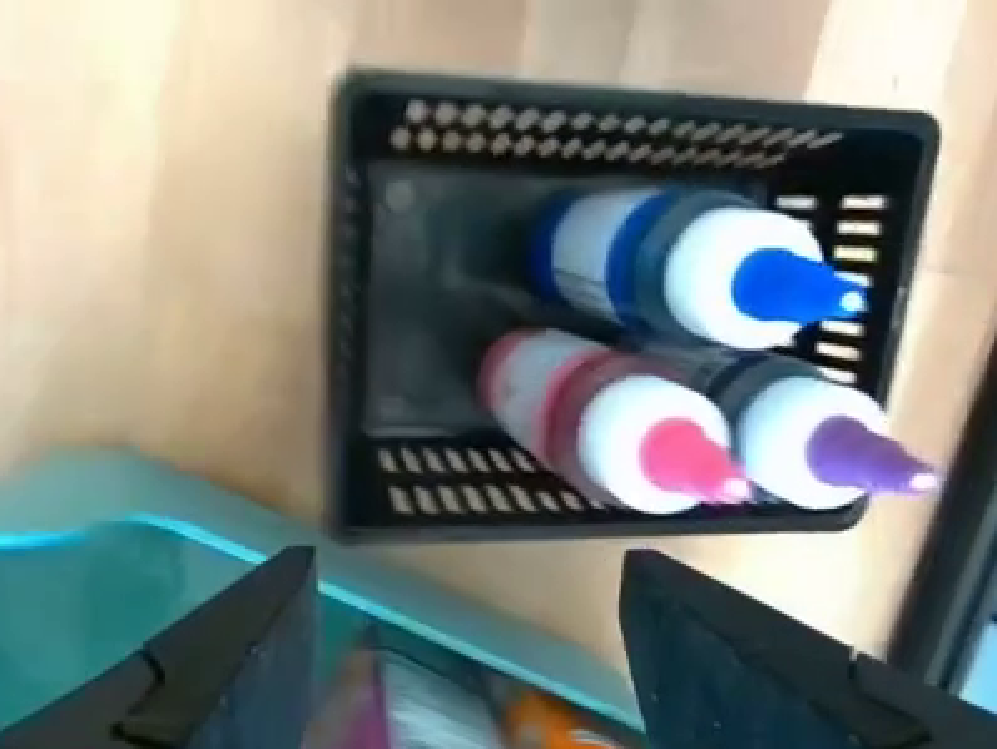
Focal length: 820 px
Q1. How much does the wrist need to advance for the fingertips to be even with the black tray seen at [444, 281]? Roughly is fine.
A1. 15 cm

